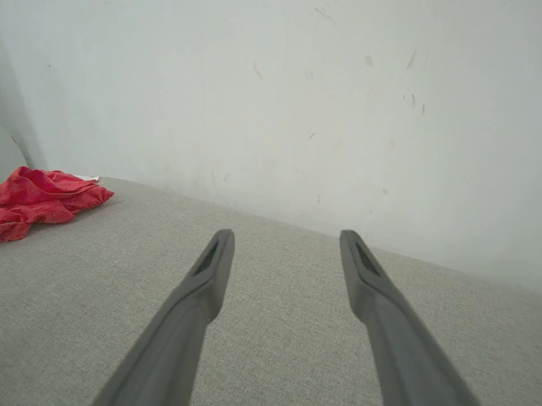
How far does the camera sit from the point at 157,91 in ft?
2.213

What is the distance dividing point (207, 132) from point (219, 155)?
0.188 feet

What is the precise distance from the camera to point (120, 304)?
0.287 m

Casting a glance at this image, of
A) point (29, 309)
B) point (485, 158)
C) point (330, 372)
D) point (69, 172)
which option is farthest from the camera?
point (69, 172)

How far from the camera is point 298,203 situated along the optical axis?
0.613m

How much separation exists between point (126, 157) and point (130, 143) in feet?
0.182

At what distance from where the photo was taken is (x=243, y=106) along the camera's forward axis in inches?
23.08

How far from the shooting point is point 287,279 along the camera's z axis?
328 millimetres

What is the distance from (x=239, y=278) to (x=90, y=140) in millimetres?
785

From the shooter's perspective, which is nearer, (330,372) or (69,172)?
(330,372)

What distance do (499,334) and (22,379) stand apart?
44.5 cm

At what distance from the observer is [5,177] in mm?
985

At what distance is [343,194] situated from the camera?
555mm

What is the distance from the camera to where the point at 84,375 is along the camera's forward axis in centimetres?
21.9

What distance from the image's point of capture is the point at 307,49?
1.598 ft

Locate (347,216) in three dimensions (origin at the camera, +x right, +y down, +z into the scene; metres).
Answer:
(0.160, 0.027, 0.570)

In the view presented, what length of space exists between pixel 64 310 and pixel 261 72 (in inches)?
18.87

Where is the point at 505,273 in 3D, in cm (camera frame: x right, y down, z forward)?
(42.7, 12.7, 46.1)

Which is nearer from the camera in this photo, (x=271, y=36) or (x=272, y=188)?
(x=271, y=36)

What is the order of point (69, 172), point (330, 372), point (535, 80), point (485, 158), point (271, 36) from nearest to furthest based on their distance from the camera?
point (330, 372) → point (535, 80) → point (485, 158) → point (271, 36) → point (69, 172)

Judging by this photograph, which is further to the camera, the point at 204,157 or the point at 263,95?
the point at 204,157

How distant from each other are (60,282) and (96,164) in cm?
69.0

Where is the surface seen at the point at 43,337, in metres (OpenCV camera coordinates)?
(-0.208, 0.123, 0.251)
